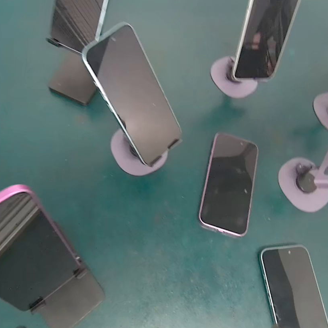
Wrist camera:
Question: Looking at this picture, how long is the purple-edged phone at (227, 185)?
Answer: 149 mm.

Question: Which sits further from the lens, the pink phone at (8, 252) or the teal-edged phone at (296, 297)?
Answer: The teal-edged phone.

Question: Hey, which is nearer the camera, the tilted phone at (132, 94) or the purple-edged phone at (227, 185)?
Answer: The tilted phone.

Question: width check, the purple-edged phone at (227, 185) vs 200 mm: is it wider
Answer: No.

Question: Range to the black stand at (70, 306)?
Answer: 320 mm.

